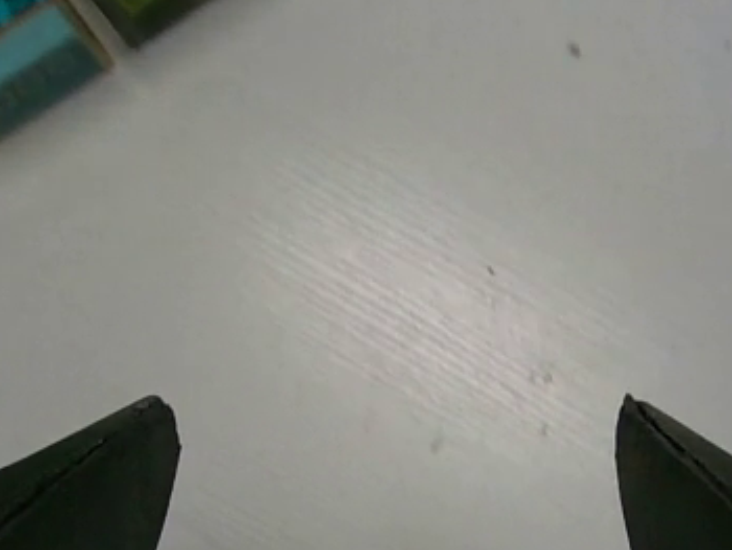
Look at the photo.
Operator: Answer this for the image: the point at <47, 488> closer to the camera than the point at <245, 500>? True or false?
Robot: true
Operator: What's the z-distance of the point at <229, 231> from the camera in centimetres? No need to be exact. Leave out the unit.
Robot: 38
Operator: the point at <638, 172> further than 20 cm from cam
True or false?
Robot: true
